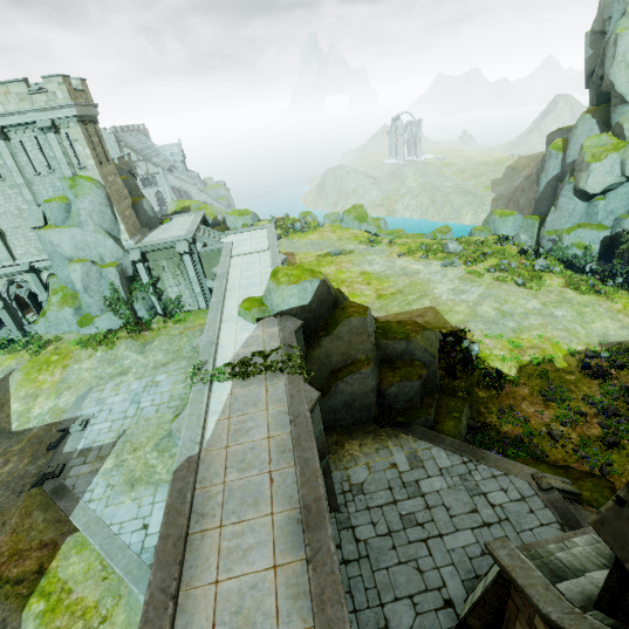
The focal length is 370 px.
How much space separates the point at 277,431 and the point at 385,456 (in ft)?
21.4

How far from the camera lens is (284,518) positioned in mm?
9376

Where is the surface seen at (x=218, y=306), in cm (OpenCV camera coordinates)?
(-507, -44, 2018)

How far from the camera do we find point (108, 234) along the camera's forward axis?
27.4 m

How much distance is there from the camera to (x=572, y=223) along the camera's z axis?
102ft

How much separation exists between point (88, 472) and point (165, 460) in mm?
3816

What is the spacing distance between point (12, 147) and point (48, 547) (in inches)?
951

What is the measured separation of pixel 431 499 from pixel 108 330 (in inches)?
995

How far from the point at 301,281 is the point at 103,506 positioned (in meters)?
13.0

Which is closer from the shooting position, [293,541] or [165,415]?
[293,541]

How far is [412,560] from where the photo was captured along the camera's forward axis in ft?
40.7

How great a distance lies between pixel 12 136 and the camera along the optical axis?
2505 cm

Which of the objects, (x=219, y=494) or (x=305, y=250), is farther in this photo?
(x=305, y=250)

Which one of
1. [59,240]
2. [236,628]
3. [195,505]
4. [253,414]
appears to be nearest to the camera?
[236,628]

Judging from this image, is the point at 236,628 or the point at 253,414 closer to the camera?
the point at 236,628

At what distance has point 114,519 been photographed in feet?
51.5

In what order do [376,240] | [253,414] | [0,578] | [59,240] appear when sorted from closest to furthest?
[253,414] → [0,578] → [59,240] → [376,240]

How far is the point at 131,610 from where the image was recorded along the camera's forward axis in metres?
13.4

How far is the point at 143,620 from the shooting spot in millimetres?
7724

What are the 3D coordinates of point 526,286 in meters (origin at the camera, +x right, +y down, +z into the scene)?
(15.56, -2.07, 26.83)

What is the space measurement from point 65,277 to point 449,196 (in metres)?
60.4

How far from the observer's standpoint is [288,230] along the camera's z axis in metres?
46.3

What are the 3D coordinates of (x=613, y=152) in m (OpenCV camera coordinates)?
(22.43, -12.13, 27.32)
